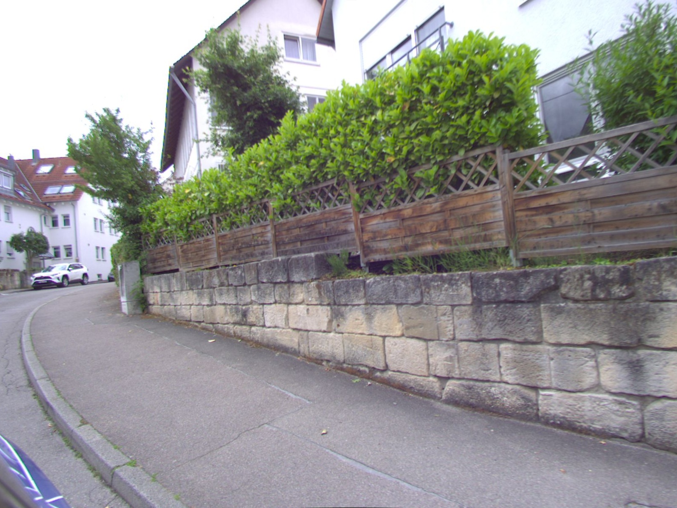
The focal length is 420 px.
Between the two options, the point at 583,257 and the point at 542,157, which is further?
the point at 542,157

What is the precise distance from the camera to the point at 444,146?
398cm

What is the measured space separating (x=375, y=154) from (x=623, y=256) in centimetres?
245

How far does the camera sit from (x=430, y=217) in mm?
4139

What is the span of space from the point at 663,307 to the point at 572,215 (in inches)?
39.0

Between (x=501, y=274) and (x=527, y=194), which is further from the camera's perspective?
(x=527, y=194)

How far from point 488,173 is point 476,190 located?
0.57 feet

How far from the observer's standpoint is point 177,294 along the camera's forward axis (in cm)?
793

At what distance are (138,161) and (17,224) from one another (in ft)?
107

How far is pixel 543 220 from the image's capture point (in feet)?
11.2

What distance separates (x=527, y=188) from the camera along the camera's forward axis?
143 inches

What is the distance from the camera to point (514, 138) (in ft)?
11.8

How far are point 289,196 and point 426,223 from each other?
229 cm

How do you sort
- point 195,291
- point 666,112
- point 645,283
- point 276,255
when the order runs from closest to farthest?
point 645,283
point 666,112
point 276,255
point 195,291

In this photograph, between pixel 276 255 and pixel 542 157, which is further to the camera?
pixel 276 255

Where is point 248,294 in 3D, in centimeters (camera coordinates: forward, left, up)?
(585, 123, -53)

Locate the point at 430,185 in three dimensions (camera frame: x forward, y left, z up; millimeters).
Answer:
(4114, -904, 654)

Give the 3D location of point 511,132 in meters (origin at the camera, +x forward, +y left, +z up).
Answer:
(3.50, -1.46, 1.00)

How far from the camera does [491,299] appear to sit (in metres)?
3.19

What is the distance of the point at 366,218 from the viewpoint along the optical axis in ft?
15.5

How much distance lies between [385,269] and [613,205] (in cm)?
232

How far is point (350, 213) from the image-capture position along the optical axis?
4.88 meters

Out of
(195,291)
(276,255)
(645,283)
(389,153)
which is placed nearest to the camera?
(645,283)
